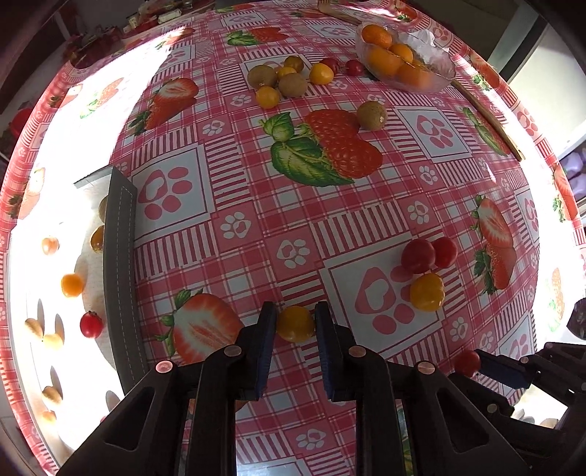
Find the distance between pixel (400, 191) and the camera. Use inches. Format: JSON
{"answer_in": 6.0}
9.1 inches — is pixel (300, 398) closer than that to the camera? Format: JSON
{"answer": true}
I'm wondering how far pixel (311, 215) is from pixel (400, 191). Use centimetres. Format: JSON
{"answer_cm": 7.2}
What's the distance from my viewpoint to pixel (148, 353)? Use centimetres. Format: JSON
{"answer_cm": 11.7}
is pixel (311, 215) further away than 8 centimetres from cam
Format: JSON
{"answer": true}
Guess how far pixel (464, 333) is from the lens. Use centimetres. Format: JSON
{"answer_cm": 12.8}
